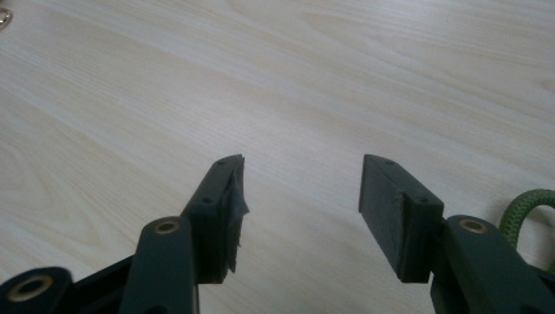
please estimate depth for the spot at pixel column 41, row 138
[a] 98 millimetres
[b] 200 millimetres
b
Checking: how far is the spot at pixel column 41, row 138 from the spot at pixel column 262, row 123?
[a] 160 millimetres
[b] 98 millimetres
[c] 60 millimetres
a
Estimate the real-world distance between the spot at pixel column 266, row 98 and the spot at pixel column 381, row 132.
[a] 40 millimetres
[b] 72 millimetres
b
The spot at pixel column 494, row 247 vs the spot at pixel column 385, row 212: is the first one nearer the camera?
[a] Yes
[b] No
a
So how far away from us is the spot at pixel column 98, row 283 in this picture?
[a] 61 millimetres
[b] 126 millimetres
a
